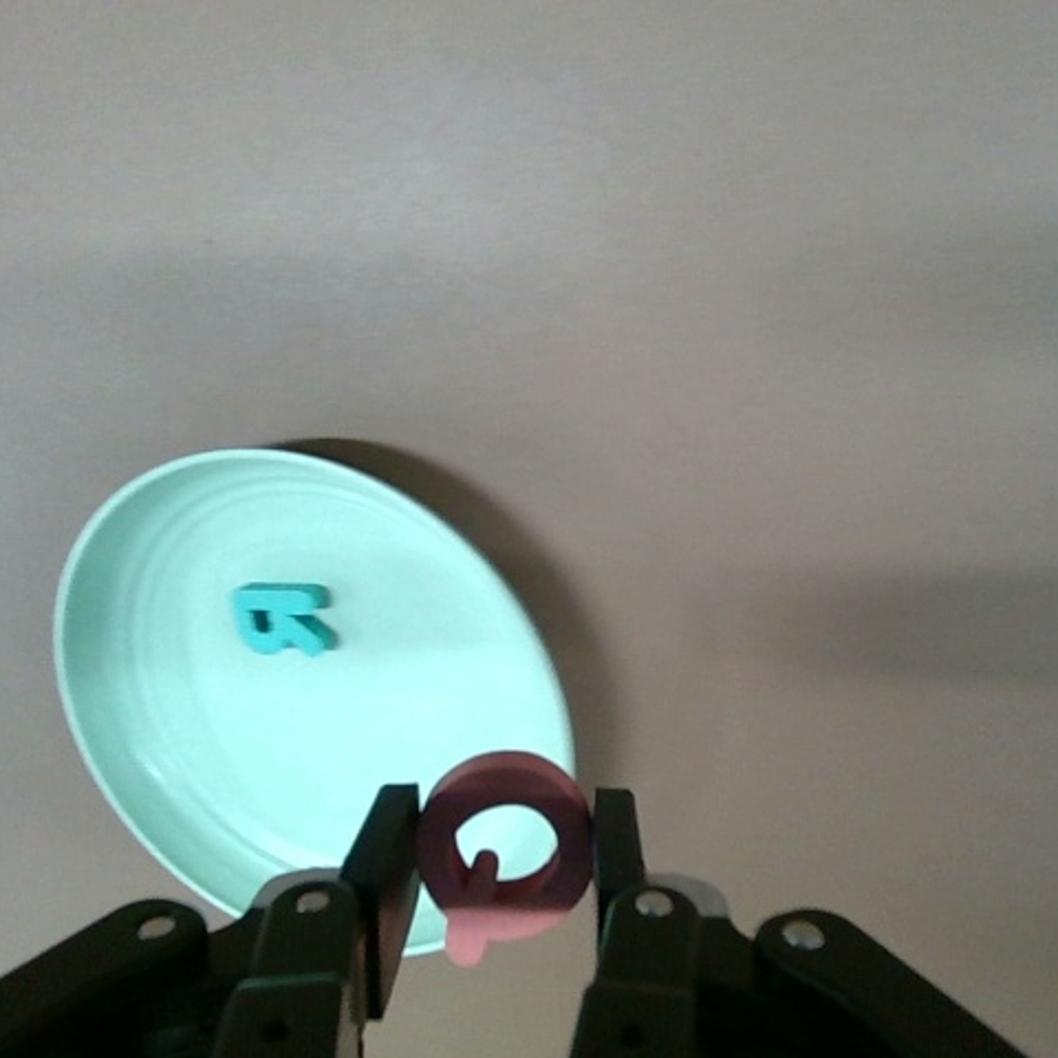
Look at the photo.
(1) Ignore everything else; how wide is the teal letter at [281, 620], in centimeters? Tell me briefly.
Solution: To grasp the teal letter at [281, 620], the gripper must open about 3.2 cm.
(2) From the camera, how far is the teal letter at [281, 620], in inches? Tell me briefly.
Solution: The teal letter at [281, 620] has a depth from the camera of 11.9 in.
